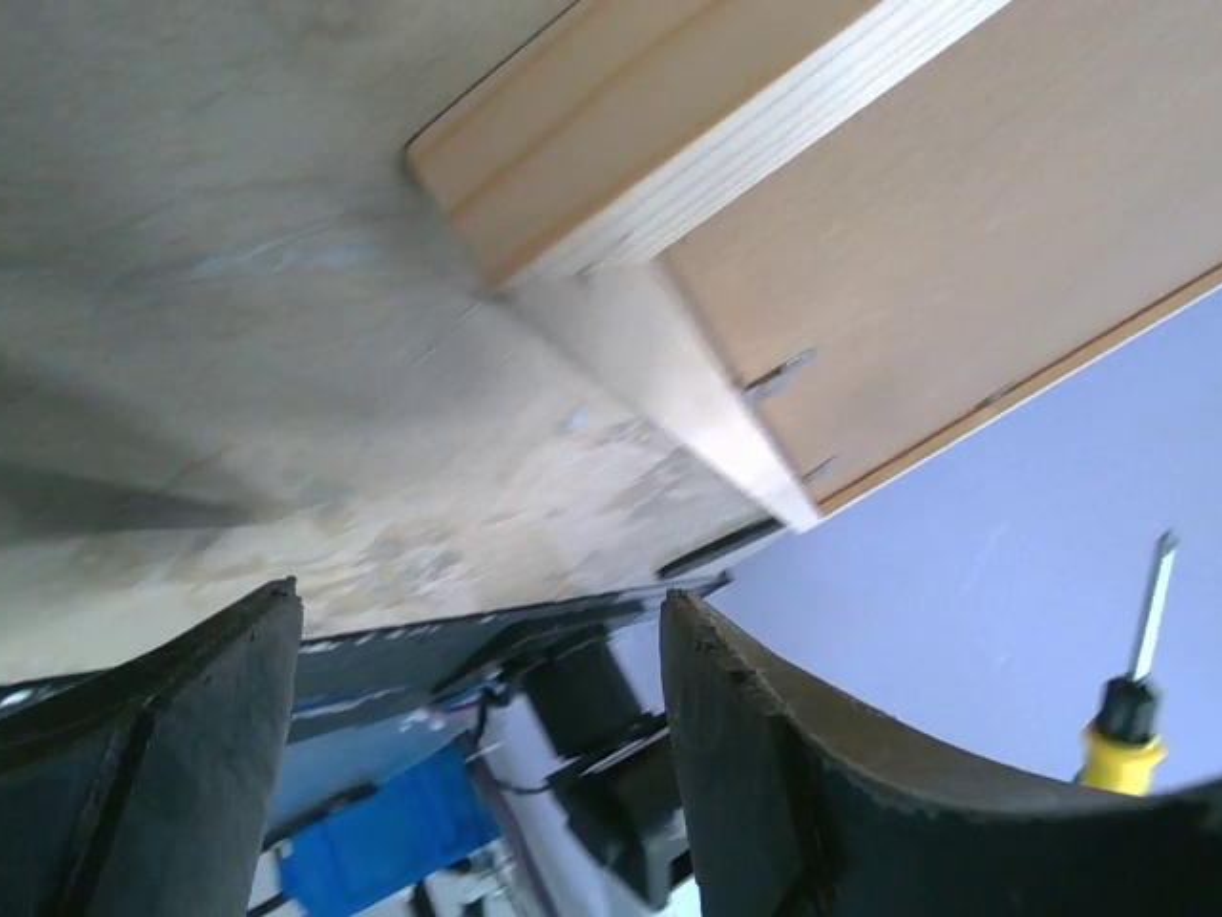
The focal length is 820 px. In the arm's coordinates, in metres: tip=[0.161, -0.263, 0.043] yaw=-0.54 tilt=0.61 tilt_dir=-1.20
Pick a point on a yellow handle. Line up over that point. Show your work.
Yellow handle: at (1110, 763)
Spot straight below the gripper: (404, 459)
Gap right in the image: about 0.148 m
Gap up in the image: about -0.109 m
Image right, in the arm's axes = (cos(yaw), sin(yaw)) = (cos(-0.54), sin(-0.54)) = (0.858, -0.514)
Image up, in the arm's axes = (-sin(yaw), cos(yaw)) = (0.514, 0.858)
Move = gap right * image right + gap up * image up = 0.148 * (0.858, -0.514) + (-0.109) * (0.514, 0.858) = (0.071, -0.170) m
New position = tip + move = (0.161, -0.263) + (0.071, -0.170) = (0.232, -0.433) m
Distance to move = sqrt(0.071^2 + (-0.170)^2) = 0.184 m
Lined up already (within 0.02 m)? 0.184 >= 0.02, so no
